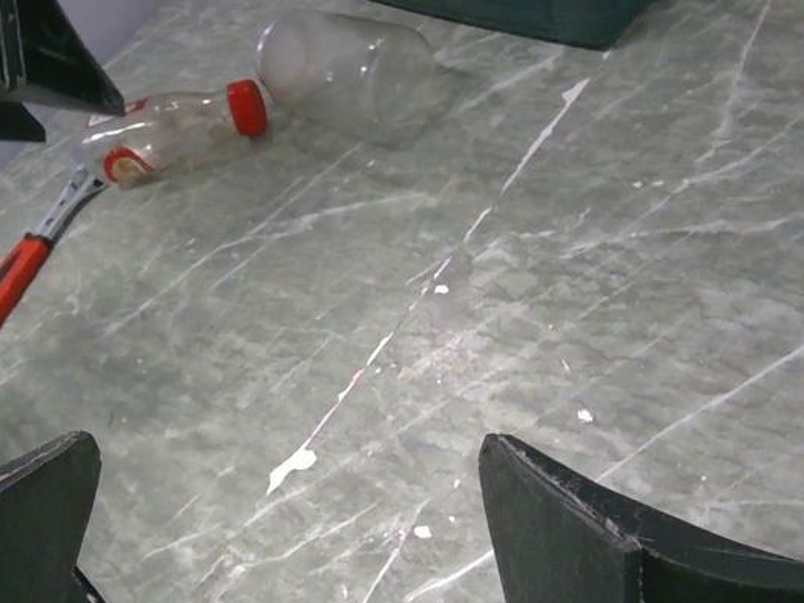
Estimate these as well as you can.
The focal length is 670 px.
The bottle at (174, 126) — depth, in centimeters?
About 52.1 cm from the camera.
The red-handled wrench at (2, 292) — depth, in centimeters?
About 53.9 cm from the camera.
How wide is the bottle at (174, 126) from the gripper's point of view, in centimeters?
5.4 cm wide.
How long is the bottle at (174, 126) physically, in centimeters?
Estimated 15.6 cm.
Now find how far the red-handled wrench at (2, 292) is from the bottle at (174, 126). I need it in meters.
Around 0.193 m, point to point.
